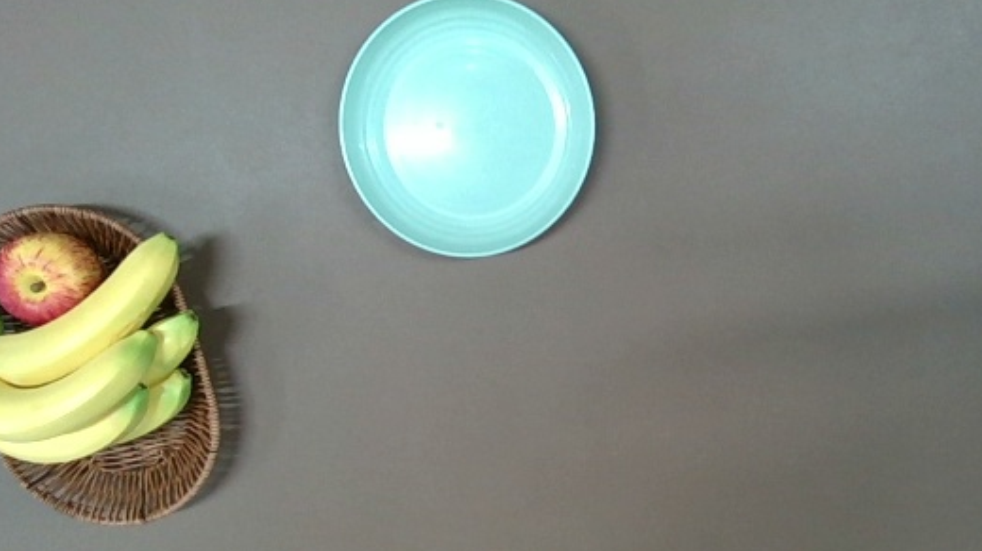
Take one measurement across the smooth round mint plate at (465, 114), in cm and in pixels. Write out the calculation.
Real size: about 19.6 cm
Edges: (340, 124), (593, 124)
Size in the image = 593 - 340 = 253 px
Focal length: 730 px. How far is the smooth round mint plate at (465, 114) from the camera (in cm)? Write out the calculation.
Depth = focal length * real size / size in the image = 730 * 19.6 / 253 = 56.6 cm
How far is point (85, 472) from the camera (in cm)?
64.9
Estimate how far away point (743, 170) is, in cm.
59.1
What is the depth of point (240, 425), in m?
0.649
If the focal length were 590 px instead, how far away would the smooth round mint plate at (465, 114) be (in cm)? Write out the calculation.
Depth = focal length * real size / size in the image = 590 * 19.6 / 253 = 45.7 cm
